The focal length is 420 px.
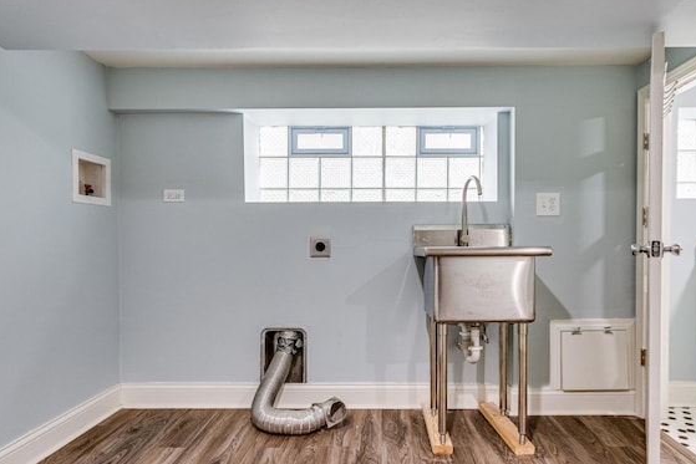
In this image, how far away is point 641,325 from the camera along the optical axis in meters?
2.08

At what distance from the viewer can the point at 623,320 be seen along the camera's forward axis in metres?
2.12

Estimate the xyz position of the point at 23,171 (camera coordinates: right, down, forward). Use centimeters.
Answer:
(-128, -24, 166)

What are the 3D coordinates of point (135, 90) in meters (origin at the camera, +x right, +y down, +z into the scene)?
(-1.11, -0.74, 2.19)

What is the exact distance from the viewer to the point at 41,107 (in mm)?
1762

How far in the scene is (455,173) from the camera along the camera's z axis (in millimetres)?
2453

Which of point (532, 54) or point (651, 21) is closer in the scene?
point (651, 21)

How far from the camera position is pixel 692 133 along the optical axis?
7.81ft

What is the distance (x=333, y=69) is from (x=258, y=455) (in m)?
1.85

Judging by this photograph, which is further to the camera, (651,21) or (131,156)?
(131,156)

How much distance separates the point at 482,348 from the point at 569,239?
723 mm

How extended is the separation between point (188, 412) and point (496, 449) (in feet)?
5.01

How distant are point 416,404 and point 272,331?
856mm

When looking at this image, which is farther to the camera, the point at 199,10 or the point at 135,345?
the point at 135,345

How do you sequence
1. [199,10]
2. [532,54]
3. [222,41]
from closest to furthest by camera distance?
[199,10]
[222,41]
[532,54]

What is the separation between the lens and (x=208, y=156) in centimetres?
226

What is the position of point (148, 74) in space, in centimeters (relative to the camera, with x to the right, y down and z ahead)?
(-104, -82, 219)

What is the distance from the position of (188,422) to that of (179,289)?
2.19ft

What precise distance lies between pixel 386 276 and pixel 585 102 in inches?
53.8

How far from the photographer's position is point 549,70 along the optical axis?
2.13 meters

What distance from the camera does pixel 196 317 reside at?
7.40ft

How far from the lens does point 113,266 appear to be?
7.30 ft

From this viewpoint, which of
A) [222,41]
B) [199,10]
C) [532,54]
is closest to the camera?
[199,10]
